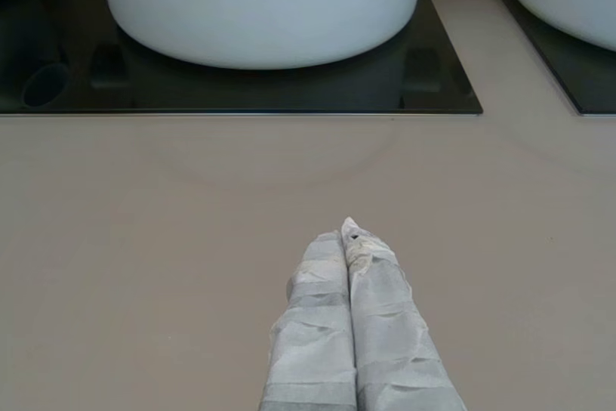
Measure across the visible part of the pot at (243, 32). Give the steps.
True size ~ 24.9 cm
Edge pixels: (125, 32), (397, 32)
Size in pixels = 397 - 125 = 272 px
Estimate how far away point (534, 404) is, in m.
0.24
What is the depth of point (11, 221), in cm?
31.7
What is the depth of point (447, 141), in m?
0.37
